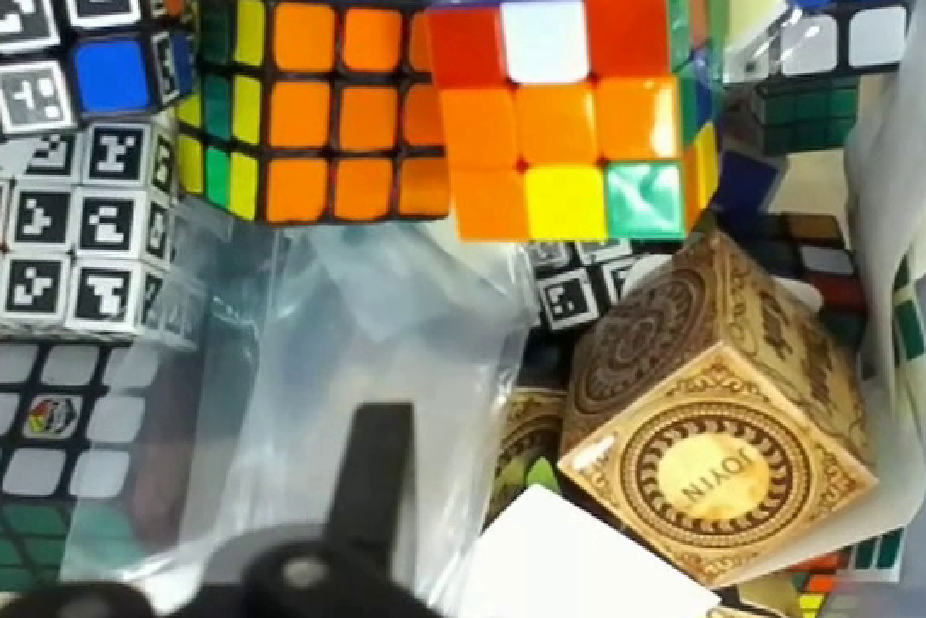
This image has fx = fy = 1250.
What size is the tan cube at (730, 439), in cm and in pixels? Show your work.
True size ~ 8.0 cm
Endpoints: (612, 310), (809, 524)
Size in pixels = sqrt((809 - 612)**2 + (524 - 310)**2) = 291 px
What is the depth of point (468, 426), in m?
0.32
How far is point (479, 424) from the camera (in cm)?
32.2
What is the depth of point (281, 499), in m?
0.34
